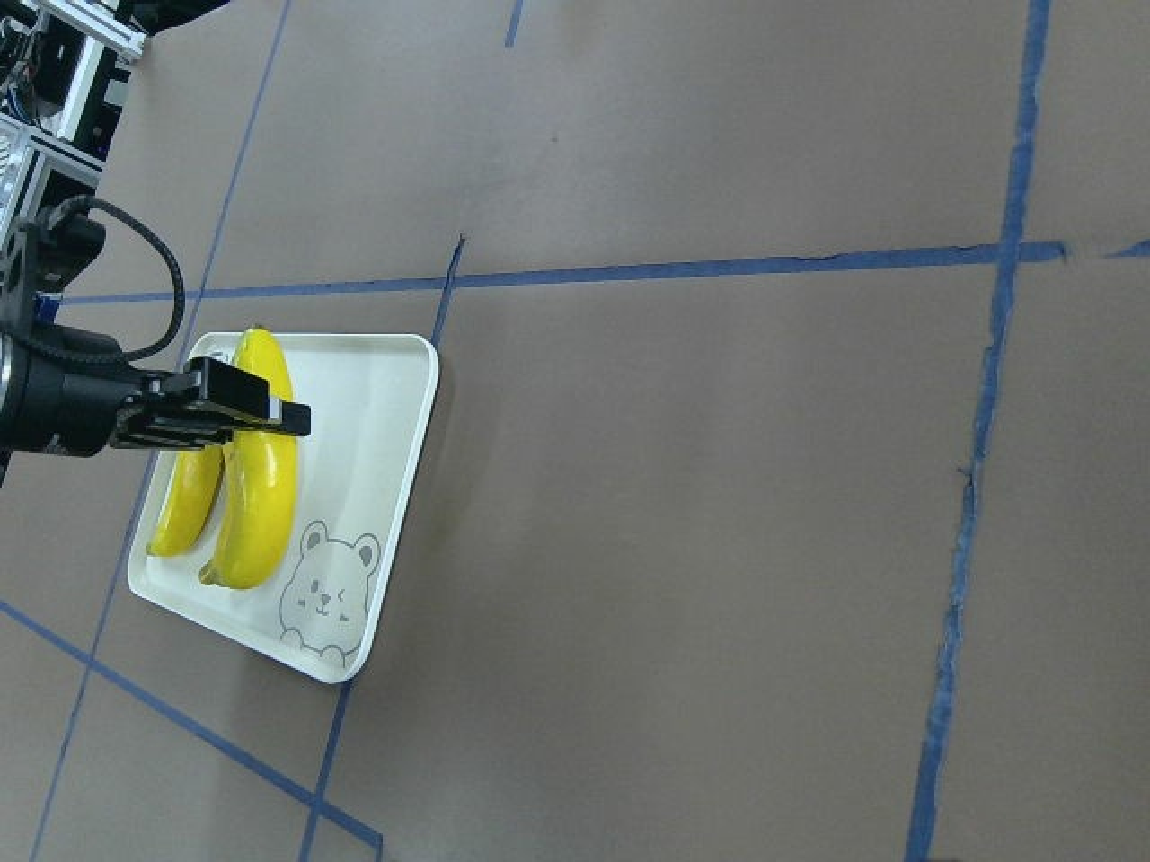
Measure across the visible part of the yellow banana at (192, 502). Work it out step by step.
Physical size ≈ 4.1 cm
Opposite edges: (167, 494), (210, 508)
Size in the image = √((210 - 167)² + (508 - 494)²) = 45 px
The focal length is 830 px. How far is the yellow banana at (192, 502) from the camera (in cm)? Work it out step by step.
Depth = focal length × physical size / size in the image = 830 × 4.1 / 45 = 75.6 cm
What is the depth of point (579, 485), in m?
0.524
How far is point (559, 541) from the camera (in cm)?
52.3
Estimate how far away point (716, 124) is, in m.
0.531
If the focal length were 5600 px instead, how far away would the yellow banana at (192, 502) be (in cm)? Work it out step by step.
Depth = focal length × physical size / size in the image = 5600 × 4.1 / 45 = 510.2 cm
